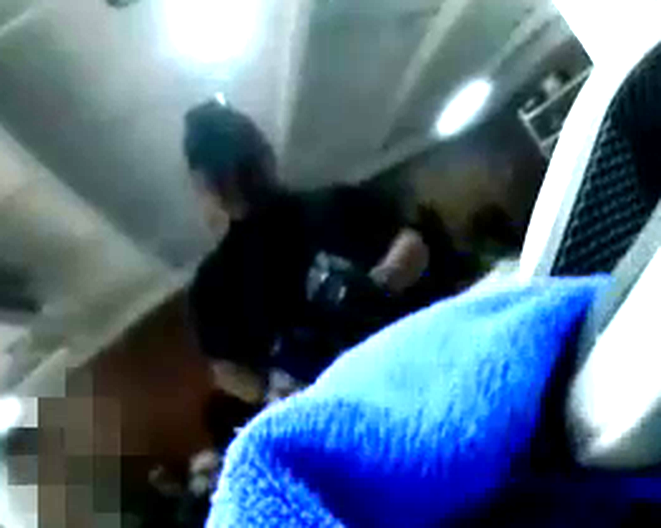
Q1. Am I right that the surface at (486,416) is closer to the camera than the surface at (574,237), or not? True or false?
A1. True.

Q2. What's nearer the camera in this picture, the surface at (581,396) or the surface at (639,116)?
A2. The surface at (581,396).

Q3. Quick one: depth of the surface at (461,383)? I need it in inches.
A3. About 2.3 inches.

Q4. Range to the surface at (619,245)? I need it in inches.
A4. About 3.3 inches.

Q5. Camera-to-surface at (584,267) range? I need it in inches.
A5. About 3.4 inches.

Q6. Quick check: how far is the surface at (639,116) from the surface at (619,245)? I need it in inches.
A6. About 1.6 inches.

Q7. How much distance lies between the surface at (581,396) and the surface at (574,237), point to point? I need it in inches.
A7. About 2.0 inches.

